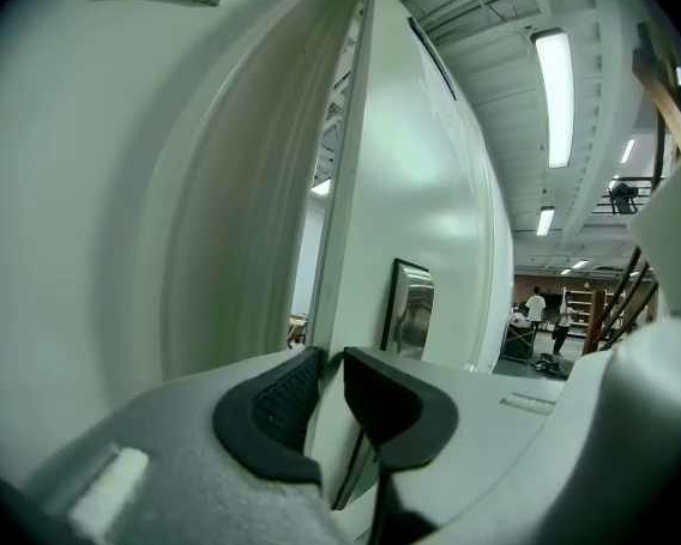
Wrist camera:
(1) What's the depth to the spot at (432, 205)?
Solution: approximately 16 cm
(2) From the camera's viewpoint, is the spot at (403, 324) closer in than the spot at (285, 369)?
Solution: no
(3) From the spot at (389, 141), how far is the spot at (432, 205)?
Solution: approximately 7 cm
